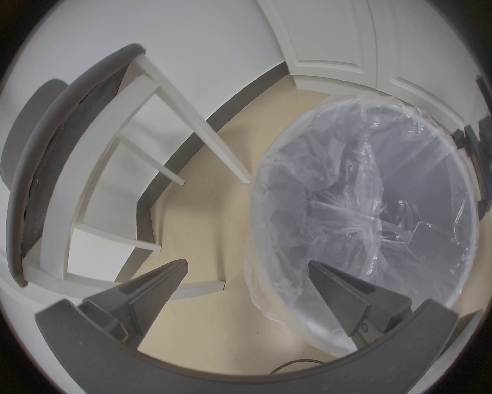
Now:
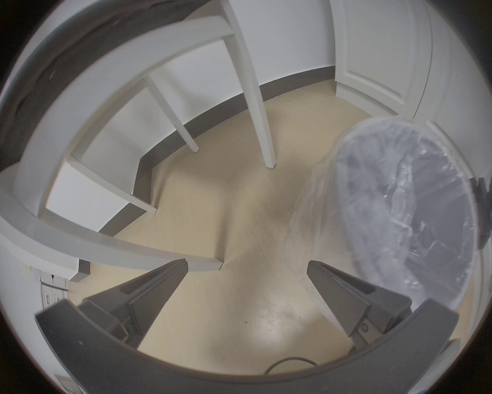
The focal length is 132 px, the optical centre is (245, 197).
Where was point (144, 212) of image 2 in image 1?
[151, 251]
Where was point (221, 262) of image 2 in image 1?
[224, 282]
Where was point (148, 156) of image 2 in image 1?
[143, 199]
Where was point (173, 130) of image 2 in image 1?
[157, 172]
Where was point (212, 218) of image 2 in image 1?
[208, 244]
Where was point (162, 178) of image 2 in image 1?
[160, 216]
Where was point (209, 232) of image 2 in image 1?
[208, 257]
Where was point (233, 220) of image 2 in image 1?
[225, 242]
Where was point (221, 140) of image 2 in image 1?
[201, 168]
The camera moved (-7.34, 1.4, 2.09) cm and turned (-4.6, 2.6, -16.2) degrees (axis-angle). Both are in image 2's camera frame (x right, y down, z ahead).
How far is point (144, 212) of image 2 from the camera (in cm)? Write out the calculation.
Match in image 1: (151, 251)
Lens distortion: too large to triangulate
Depth ≈ 50.5 cm
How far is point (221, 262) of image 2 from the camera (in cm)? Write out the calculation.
Match in image 1: (224, 282)
Lens distortion: too large to triangulate
Depth ≈ 31.8 cm
